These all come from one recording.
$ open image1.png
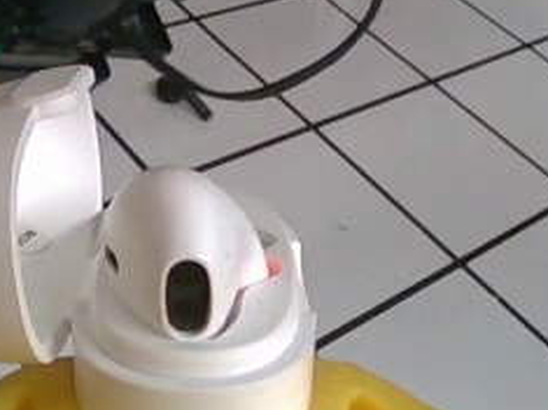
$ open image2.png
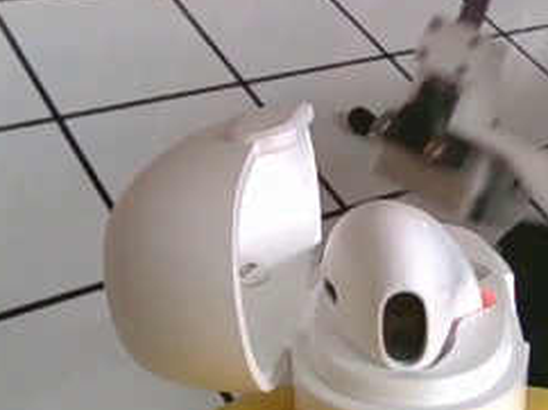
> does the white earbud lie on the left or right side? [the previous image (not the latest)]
Left.
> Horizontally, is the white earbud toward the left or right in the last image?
Right.
